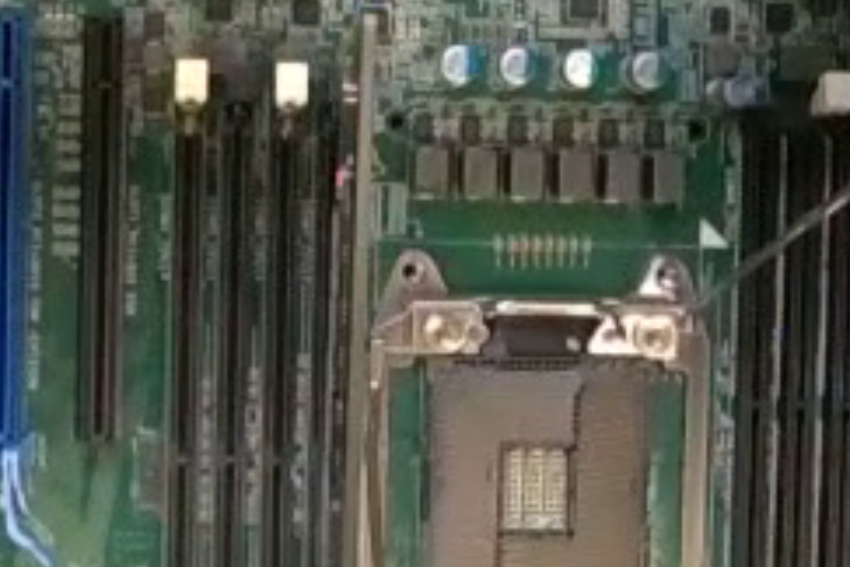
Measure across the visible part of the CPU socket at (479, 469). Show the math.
Physical size ~ 7.7 cm
Edge pixels: (358, 468), (705, 473)
Apparent size = sqrt((705 - 358)**2 + (473 - 468)**2) = 347 px
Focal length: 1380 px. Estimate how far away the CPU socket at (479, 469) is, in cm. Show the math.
Depth = focal length * physical size / apparent size = 1380 * 7.7 / 347 = 30.6 cm
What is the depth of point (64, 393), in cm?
29.7
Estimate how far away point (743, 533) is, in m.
0.301
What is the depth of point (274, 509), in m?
0.297
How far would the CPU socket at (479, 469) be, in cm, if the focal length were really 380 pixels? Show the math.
Depth = focal length * physical size / apparent size = 380 * 7.7 / 347 = 8.4 cm
